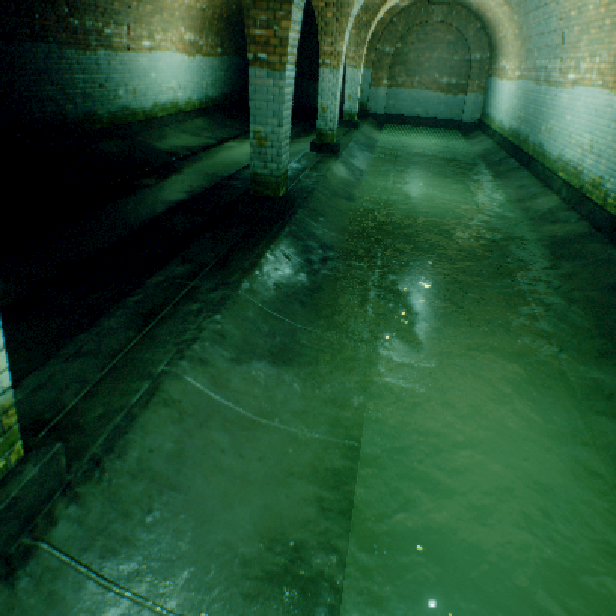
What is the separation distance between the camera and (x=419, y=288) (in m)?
5.73

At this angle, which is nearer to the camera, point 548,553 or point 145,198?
point 548,553

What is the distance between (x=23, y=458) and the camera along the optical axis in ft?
7.45

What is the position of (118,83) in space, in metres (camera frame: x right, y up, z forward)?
(-4.31, 5.16, 10.61)

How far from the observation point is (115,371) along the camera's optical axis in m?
3.24

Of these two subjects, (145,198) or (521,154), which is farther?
(521,154)

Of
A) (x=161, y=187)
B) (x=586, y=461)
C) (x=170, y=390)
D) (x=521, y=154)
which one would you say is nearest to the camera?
(x=170, y=390)

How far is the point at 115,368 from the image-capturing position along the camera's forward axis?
3.26 meters

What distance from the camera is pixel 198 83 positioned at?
14568mm

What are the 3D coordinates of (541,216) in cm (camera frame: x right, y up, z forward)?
(397, 159, 788)

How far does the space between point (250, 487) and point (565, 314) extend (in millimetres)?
3857

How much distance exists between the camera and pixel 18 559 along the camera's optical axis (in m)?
2.13

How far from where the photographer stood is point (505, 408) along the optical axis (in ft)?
12.7

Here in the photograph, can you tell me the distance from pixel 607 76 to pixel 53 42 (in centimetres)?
953

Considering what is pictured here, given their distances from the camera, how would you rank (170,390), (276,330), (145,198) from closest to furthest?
(170,390), (276,330), (145,198)

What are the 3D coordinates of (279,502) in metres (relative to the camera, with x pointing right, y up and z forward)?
(-0.15, -1.05, 2.83)

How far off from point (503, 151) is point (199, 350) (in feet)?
39.8

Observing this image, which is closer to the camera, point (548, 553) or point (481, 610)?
point (481, 610)

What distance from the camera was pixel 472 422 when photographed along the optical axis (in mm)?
3704

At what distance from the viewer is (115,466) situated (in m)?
2.60

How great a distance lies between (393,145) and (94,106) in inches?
342

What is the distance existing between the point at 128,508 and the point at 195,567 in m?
0.42

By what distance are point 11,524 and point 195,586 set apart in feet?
2.71
